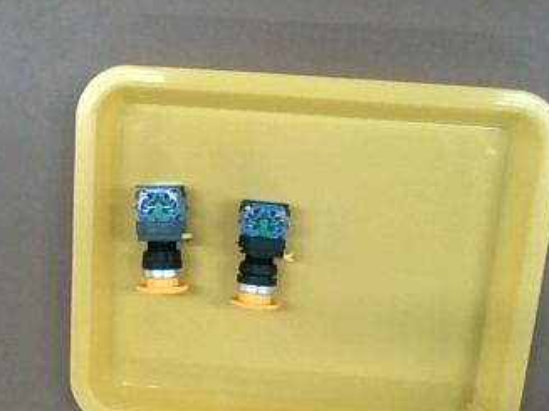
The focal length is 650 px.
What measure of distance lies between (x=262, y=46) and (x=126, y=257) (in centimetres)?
18.3

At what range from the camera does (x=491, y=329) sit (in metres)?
0.49

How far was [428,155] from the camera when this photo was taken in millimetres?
488

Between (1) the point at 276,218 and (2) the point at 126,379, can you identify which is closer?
(1) the point at 276,218

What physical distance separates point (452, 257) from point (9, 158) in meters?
0.34

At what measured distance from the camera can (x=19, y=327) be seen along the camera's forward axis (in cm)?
48.8

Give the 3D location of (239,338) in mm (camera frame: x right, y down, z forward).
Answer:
(-28, 102, 495)

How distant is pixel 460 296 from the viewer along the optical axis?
49.7 centimetres

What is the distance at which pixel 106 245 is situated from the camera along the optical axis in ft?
1.57

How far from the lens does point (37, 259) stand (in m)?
0.48

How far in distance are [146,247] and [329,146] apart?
0.500ft

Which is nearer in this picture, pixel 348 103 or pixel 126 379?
pixel 348 103

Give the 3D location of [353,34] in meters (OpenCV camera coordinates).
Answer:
(0.054, -0.118, 0.478)

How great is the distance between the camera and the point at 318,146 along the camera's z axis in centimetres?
48.5

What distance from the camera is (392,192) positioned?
1.606 feet

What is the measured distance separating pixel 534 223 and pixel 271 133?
7.69 inches

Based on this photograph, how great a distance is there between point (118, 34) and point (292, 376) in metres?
0.29

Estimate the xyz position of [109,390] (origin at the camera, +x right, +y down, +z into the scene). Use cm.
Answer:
(-12.8, 14.3, 48.4)

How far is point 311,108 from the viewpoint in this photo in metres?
0.47

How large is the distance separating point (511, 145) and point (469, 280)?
10.2 cm

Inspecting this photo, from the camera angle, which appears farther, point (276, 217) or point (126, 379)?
point (126, 379)
